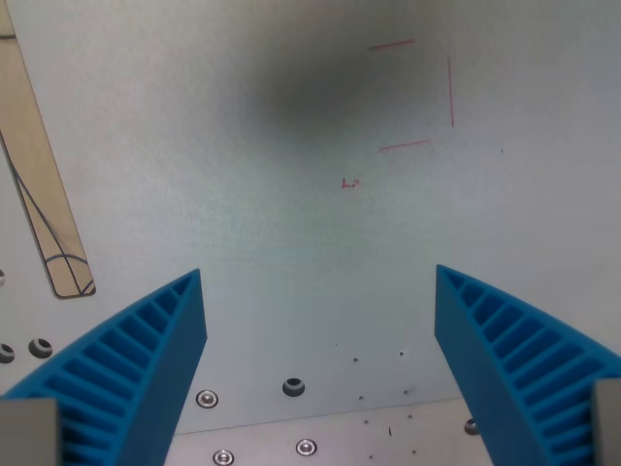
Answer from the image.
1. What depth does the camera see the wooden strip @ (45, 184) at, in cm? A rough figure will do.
~34 centimeters
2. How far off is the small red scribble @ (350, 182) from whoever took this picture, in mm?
~340 millimeters
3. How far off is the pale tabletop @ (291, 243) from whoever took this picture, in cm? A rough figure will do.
~35 centimeters
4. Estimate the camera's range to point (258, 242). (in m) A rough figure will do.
~0.35 meters
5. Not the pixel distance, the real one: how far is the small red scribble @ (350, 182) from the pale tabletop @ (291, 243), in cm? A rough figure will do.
~5 centimeters
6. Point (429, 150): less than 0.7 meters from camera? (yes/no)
yes
